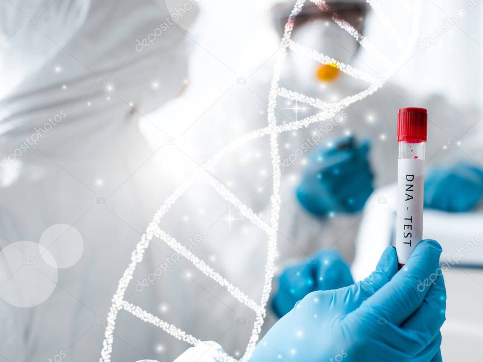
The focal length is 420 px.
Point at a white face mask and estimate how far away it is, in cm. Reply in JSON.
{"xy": [323, 45], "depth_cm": 61.2}
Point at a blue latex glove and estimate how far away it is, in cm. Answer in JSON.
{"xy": [310, 279], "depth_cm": 59.8}
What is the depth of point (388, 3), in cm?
59.9
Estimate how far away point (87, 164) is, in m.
0.54
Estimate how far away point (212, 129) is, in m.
0.60
